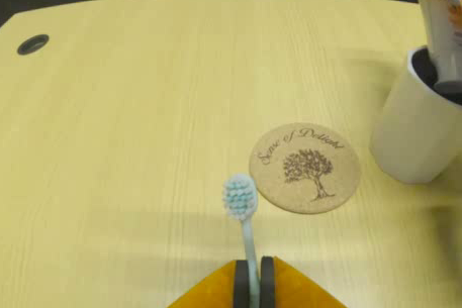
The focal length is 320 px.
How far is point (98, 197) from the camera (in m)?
0.283
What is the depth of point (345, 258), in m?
0.249
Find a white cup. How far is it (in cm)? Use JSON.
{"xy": [412, 136], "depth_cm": 26.1}
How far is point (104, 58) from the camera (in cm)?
44.7
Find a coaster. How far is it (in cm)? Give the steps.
Position in the image: (305, 167)
Edge pixels: (250, 168), (359, 168)
Apparent span = 359 − 250 = 109 px
True span ≈ 11.0 cm
Distance from the camera = focal length × true span / apparent span = 320 × 11.0 / 109 = 32.3 cm
